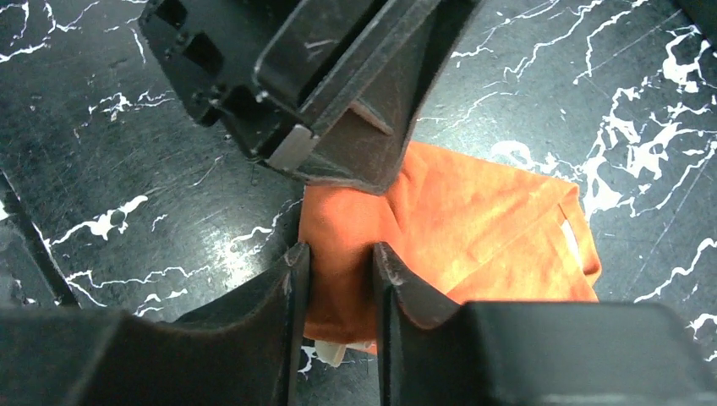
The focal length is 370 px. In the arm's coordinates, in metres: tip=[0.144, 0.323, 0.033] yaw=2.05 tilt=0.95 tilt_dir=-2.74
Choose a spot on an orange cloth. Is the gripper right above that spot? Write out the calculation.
Orange cloth: pixel (469, 216)
Going straight down, the gripper lands at: (339, 250)
Gap right in the image ≈ 0.060 m
Gap up in the image ≈ 0.014 m
Image right, in the arm's axes = (cos(yaw), sin(yaw)) = (cos(2.05), sin(2.05)) = (-0.461, 0.887)
Image up, in the arm's axes = (-sin(yaw), cos(yaw)) = (-0.887, -0.461)
Move = gap right · image right + gap up · image up = 0.060 · (-0.461, 0.887) + 0.014 · (-0.887, -0.461) = (-0.040, 0.047) m
Goal = tip + move = (0.144, 0.323) + (-0.040, 0.047) = (0.104, 0.370) m
Length of the move = √((-0.040)² + 0.047²) = 0.062 m
Lined up (within 0.02 m)? 0.062 ≥ 0.02, so no
